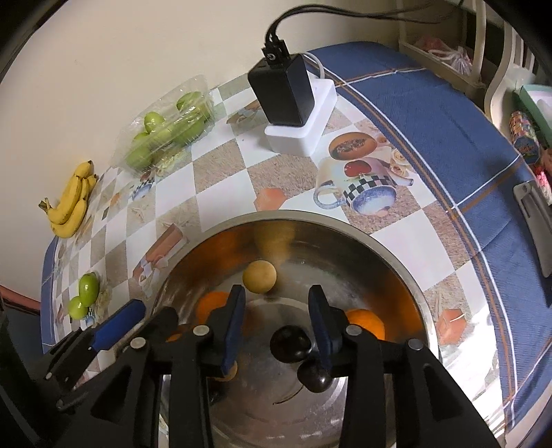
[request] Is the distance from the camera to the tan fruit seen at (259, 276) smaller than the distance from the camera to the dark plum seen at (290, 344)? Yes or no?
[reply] No.
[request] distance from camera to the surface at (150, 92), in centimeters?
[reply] The surface at (150, 92) sits about 28.4cm away.
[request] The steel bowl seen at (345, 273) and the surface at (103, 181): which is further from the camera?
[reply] I think the surface at (103, 181).
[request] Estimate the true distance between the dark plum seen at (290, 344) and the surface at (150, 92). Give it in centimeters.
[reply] Just about 45.8cm.
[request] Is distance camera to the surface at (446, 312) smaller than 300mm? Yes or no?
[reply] Yes.
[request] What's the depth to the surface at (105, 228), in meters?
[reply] It's 0.278m away.
